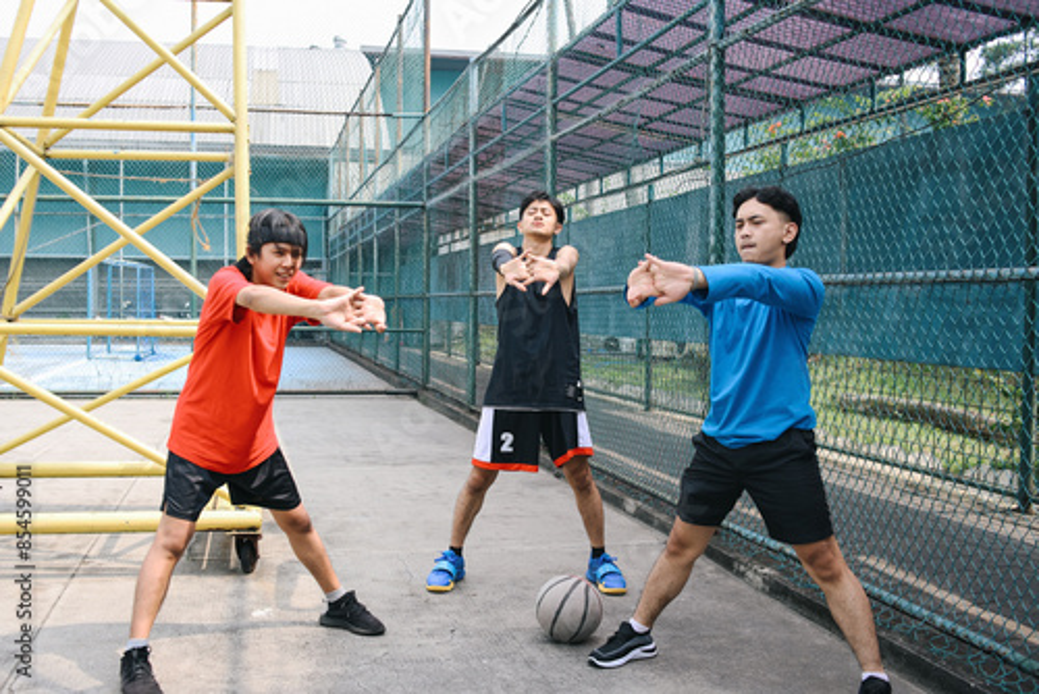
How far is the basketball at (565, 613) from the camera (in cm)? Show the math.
Edges: (568, 575), (568, 644)
Physical span ~ 26.9 cm
Span in pixels = 644 - 575 = 69 px
Focal length ~ 930 px
Depth = focal length * physical span / span in pixels = 930 * 26.9 / 69 = 362.6 cm
